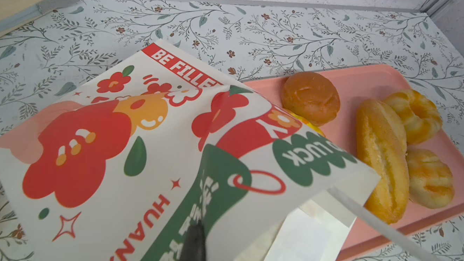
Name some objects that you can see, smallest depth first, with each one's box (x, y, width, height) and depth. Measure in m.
round bread bun: [406, 149, 49, 60]; 0.340 m
long bread roll: [356, 99, 53, 125]; 0.351 m
round bread bun: [281, 72, 59, 54]; 0.378 m
round bread bun: [383, 89, 59, 55]; 0.392 m

